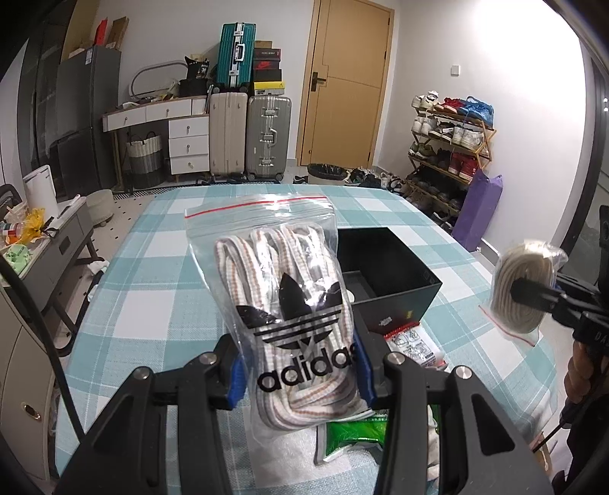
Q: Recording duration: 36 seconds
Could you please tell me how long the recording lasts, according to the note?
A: The recording lasts 36 seconds.
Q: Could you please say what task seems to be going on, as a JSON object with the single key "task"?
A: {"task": "handling bagged items with grippers at a table"}
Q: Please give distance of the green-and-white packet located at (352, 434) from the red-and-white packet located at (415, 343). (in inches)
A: 4.5in.
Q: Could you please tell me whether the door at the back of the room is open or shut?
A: The door at the back of the room is shut.
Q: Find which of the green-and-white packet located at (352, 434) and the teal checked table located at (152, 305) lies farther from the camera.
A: The teal checked table.
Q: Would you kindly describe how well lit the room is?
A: The room is brightly and clearly lit.
